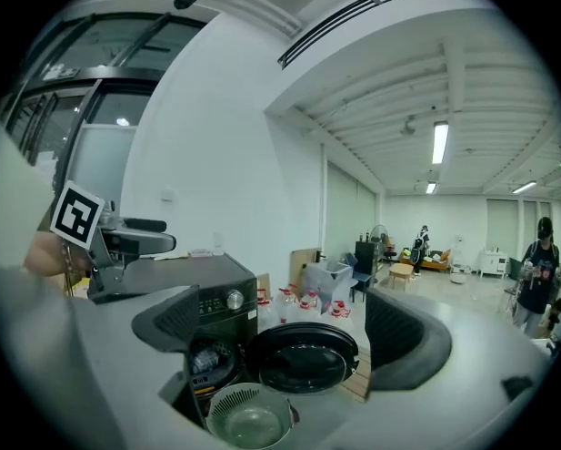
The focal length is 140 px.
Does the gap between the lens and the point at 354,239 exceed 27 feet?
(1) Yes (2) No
2
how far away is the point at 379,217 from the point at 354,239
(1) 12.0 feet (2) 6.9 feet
2
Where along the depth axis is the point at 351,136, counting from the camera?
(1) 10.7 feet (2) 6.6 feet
2
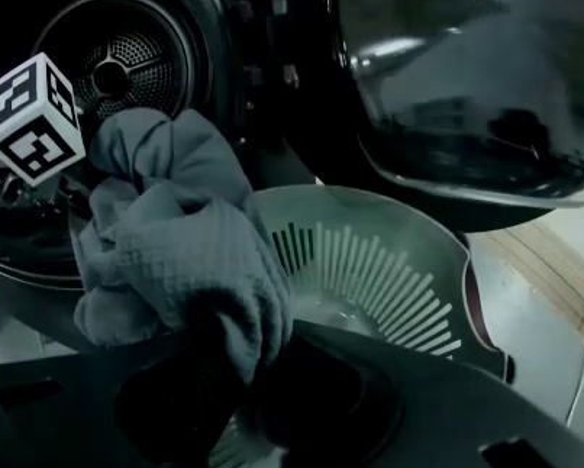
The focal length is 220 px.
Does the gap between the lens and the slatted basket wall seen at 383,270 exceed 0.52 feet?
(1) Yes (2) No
1
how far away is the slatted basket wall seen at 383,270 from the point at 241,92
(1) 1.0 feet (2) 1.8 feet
1
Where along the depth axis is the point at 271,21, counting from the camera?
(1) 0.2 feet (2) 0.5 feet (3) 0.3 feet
2
